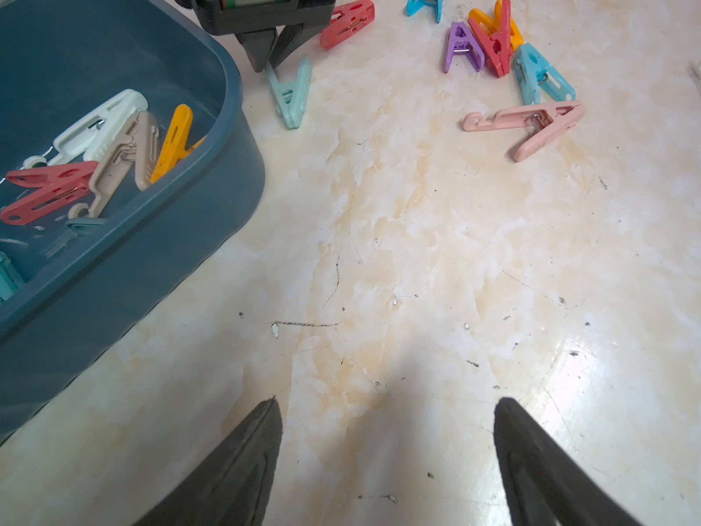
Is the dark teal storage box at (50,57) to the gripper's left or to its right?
Left, as far as I can tell.
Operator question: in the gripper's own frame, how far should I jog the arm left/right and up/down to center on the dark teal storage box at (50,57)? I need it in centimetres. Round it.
Move 20 centimetres left and 11 centimetres up.
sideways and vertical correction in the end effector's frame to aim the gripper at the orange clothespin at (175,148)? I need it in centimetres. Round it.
You'd move 12 centimetres left and 6 centimetres up.
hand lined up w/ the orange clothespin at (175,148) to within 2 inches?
nope
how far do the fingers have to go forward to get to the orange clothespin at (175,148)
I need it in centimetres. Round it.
12 centimetres forward.
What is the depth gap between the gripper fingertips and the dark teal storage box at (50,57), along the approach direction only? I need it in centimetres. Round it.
15 centimetres or so.
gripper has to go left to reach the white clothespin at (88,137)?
yep
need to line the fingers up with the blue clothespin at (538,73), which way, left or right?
Going by the photo, right.
